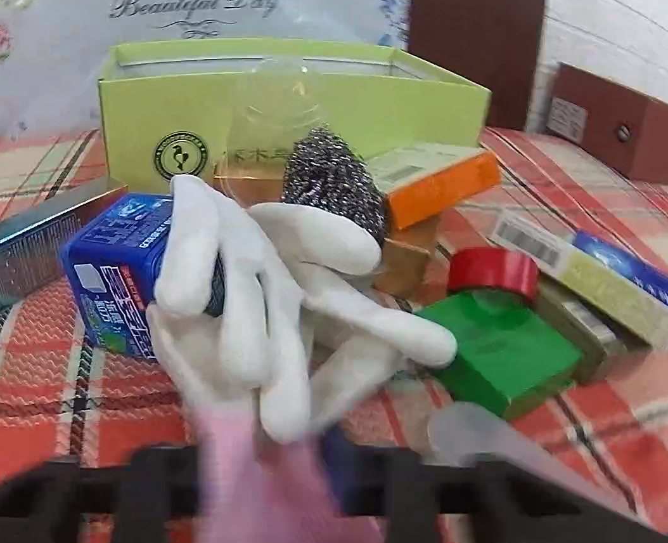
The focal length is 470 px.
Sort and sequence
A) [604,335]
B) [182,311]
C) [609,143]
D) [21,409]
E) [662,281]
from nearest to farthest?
[182,311]
[21,409]
[604,335]
[662,281]
[609,143]

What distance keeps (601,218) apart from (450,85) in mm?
200

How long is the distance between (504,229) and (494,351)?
0.271ft

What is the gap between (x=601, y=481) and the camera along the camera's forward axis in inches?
6.01

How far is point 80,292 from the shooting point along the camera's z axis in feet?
0.546

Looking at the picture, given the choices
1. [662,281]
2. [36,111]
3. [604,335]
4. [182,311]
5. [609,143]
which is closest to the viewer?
[182,311]

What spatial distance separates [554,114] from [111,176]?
1.957 ft

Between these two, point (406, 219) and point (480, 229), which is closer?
point (406, 219)

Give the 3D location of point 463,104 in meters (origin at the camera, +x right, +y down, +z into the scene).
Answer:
(0.097, -0.123, 0.324)

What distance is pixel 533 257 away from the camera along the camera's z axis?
0.756 ft

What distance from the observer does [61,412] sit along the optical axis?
0.149 metres

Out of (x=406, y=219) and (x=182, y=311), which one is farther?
(x=406, y=219)

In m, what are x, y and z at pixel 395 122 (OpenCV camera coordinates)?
(0.044, -0.103, 0.314)

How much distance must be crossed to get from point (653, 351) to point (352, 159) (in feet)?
0.682

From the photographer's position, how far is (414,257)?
227 millimetres

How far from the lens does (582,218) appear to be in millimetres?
379

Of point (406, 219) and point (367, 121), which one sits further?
point (367, 121)

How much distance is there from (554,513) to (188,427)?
0.125 meters

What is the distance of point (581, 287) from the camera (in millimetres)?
215

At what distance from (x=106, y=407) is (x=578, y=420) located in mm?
196

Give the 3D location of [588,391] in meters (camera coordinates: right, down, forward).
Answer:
(0.123, 0.053, 0.197)

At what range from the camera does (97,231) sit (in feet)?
0.547

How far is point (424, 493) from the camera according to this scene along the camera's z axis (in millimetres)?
80
